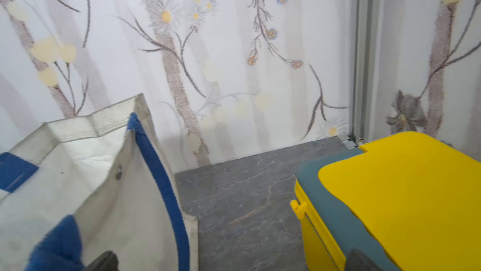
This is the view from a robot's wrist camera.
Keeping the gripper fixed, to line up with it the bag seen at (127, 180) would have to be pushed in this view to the right.
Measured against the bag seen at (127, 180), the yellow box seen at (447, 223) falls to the right in the image.
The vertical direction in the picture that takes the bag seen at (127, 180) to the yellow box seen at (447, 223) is down.
